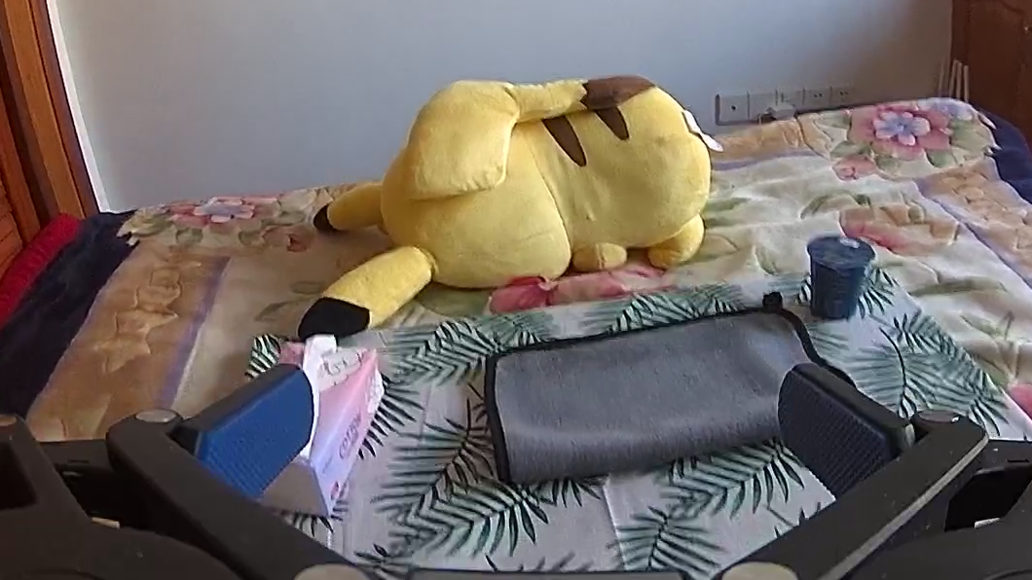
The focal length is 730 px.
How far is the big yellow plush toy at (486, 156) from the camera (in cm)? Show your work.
Actual size ≈ 22.6 cm
Edge pixels: (470, 81), (513, 278)
Size in the image = √((513 − 470)² + (278 − 81)²) = 202 px
Depth = focal length × actual size ÷ size in the image = 730 × 22.6 ÷ 202 = 81.7 cm
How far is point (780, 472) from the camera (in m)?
0.498
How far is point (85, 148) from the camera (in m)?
1.707
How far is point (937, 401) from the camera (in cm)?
54.0
